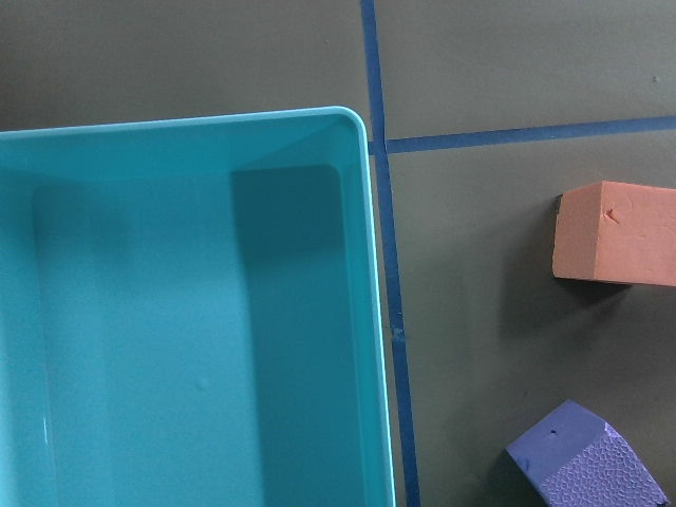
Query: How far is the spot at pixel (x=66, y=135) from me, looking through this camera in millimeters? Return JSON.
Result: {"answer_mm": 252}
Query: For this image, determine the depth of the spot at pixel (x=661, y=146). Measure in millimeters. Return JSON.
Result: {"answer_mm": 365}
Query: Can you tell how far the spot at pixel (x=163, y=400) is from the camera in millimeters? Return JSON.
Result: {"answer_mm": 359}
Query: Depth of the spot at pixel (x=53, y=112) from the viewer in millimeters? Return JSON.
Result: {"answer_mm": 358}
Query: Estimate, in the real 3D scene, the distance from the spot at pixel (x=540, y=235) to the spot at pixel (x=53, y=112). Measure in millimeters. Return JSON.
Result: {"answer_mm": 370}
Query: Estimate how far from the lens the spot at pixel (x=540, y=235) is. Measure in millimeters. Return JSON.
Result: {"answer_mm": 364}
